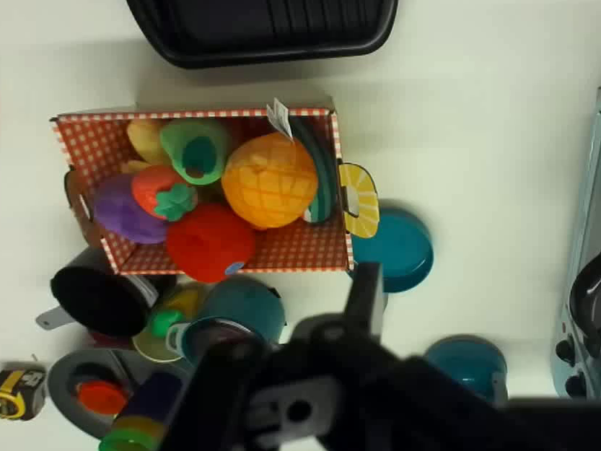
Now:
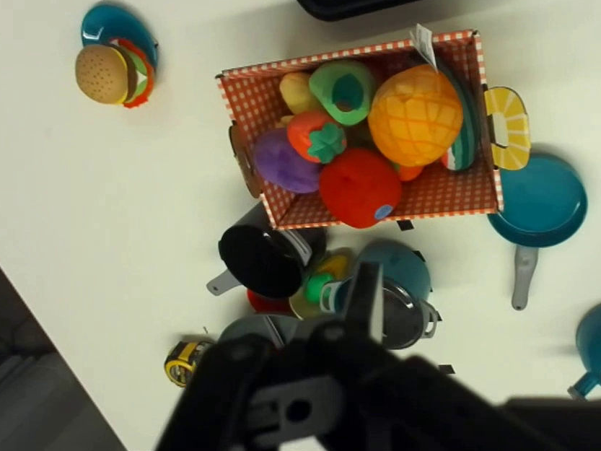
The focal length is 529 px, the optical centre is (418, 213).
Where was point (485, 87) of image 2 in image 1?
[339, 161]
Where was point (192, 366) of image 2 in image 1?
[17, 397]
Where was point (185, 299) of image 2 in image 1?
[9, 327]
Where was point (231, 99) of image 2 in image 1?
[69, 143]
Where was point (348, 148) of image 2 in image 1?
[199, 204]
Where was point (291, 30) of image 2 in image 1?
[144, 68]
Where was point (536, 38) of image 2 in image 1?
[394, 107]
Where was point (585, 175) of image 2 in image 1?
[432, 229]
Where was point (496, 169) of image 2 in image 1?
[348, 234]
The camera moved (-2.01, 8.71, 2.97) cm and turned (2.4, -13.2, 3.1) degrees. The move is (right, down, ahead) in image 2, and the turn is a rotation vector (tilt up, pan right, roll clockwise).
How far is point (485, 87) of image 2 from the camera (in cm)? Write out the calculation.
Same point in image 1: (339, 161)
Lens distortion: small
With the camera's turn undone = (339, 161) rotated by (-2.4, 13.2, -3.1) degrees = (459, 185)
Disparity in y = 185 − 87 = 98 px
Pixels from centre = 185 − 213 = -28 px
Depth = (focal length × move down − pixels from centre × move ahead) / disparity = (529 × 8.71 − (-28) × 2.97) / 98 = (4607.59 − (-83.16)) / 98 = 4690.75 / 98 = 47.9 cm
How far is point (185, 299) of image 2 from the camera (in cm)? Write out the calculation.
Same point in image 1: (9, 327)
Lens distortion: small
With the camera's turn undone = (9, 327) rotated by (-2.4, 13.2, -3.1) degrees = (180, 350)
Disparity in y = 350 − 299 = 51 px
Pixels from centre = 350 − 213 = 137 px
Depth = (focal length × move down − pixels from centre × move ahead) / disparity = (529 × 8.71 − 137 × 2.97) / 51 = (4607.59 − 406.89) / 51 = 4200.7 / 51 = 82.4 cm
